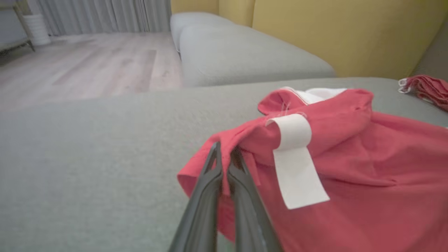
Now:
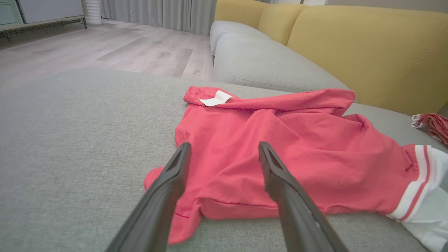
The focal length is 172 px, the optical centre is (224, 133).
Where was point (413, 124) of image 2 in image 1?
[400, 90]
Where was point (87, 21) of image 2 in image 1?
[33, 43]
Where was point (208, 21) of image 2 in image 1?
[165, 16]
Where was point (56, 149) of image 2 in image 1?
out of view
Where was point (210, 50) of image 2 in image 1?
[174, 47]
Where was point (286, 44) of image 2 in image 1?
[251, 25]
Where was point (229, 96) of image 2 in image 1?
moved
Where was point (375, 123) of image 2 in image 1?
hidden
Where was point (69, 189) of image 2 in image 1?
out of view
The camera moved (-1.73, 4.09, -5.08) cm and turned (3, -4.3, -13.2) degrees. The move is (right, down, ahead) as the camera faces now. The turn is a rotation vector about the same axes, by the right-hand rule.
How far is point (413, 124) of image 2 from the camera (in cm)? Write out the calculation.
Same point in image 1: (400, 90)
Lens distortion: too large to triangulate
Depth ≈ 40.9 cm
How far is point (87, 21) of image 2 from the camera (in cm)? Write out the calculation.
Same point in image 1: (33, 43)
Lens distortion: too large to triangulate
Depth ≈ 235.8 cm
